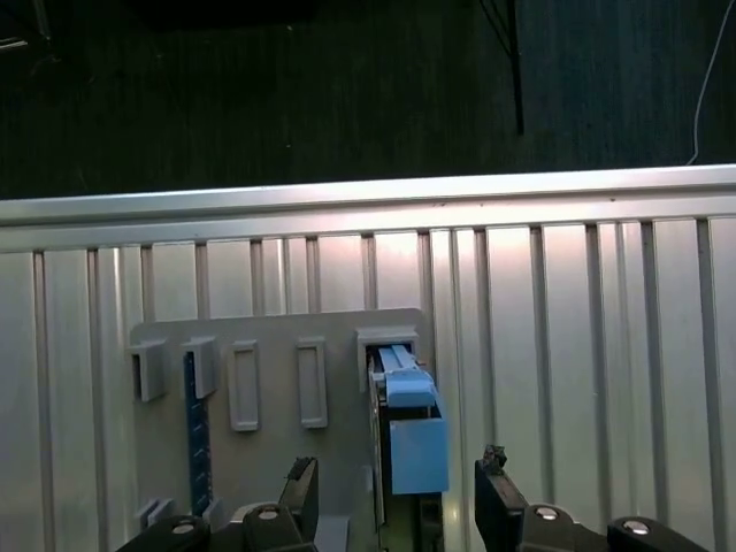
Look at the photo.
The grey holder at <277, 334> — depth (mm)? 312
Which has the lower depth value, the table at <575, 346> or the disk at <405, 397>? disk
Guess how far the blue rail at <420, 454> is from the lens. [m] 0.163
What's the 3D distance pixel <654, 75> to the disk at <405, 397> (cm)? 135.2
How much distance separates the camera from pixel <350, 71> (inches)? 44.9
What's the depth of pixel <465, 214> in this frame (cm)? 32.2
